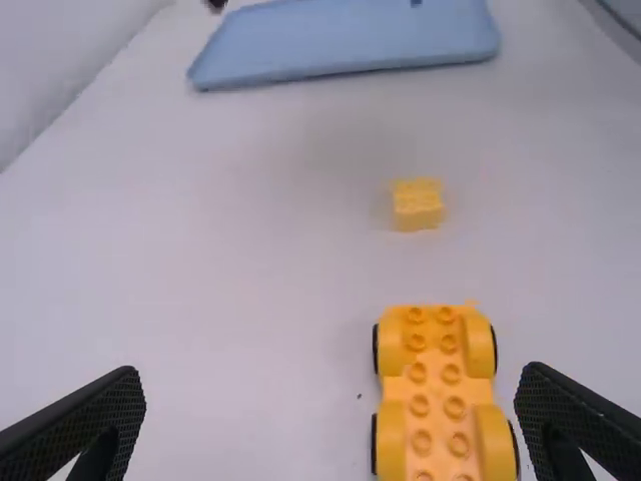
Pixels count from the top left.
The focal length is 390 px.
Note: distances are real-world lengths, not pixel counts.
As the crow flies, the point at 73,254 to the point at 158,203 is 0.078 m.
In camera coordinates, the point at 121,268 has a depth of 0.299 m.
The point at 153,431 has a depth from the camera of 0.212 m.
